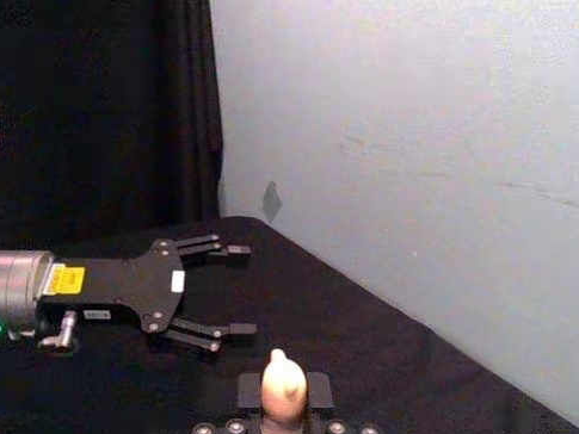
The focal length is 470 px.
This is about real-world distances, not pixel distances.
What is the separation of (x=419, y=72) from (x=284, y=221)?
36.8 cm

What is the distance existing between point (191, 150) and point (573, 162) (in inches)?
28.24

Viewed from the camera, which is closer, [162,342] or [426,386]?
[162,342]

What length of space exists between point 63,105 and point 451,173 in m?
0.689

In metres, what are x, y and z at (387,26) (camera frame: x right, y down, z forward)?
(0.102, -0.200, 0.509)

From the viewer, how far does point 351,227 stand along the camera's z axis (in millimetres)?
625

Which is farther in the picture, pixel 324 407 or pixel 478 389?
pixel 478 389

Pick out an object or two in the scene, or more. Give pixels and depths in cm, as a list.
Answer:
- handle [282, 397]: 14.5 cm

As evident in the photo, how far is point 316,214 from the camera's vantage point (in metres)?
0.694

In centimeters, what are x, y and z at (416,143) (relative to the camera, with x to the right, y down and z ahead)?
(13.1, -7.6, 50.1)

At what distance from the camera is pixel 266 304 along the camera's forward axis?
570mm

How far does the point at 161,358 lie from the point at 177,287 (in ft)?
0.554

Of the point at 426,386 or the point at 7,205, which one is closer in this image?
the point at 426,386

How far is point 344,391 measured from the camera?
0.421 m

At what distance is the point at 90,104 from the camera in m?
0.855

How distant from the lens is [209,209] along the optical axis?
3.310 feet

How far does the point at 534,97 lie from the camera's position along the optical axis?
384 millimetres

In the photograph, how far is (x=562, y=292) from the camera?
1.274ft
